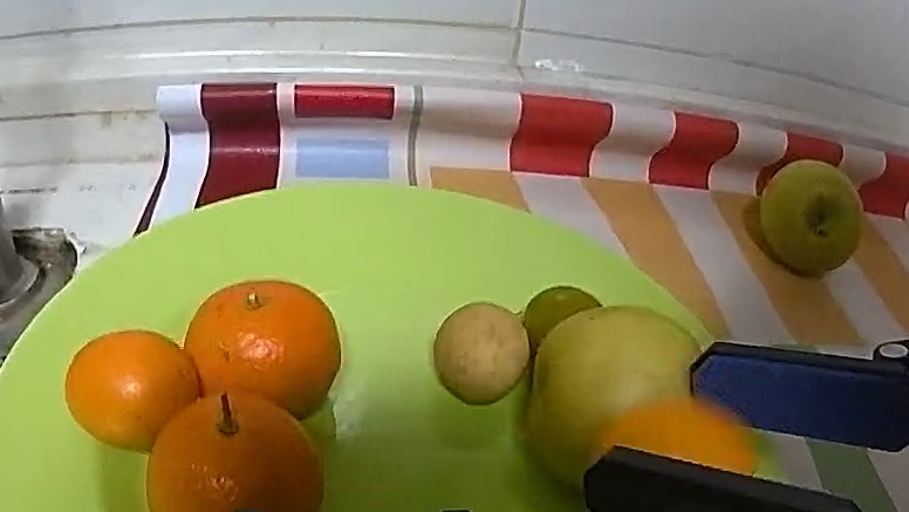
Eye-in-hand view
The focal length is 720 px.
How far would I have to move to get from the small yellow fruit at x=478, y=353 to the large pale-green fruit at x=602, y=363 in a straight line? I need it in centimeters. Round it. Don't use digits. four centimetres
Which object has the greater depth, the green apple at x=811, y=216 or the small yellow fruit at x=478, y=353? the green apple
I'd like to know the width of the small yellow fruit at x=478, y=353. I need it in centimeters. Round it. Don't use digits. three centimetres
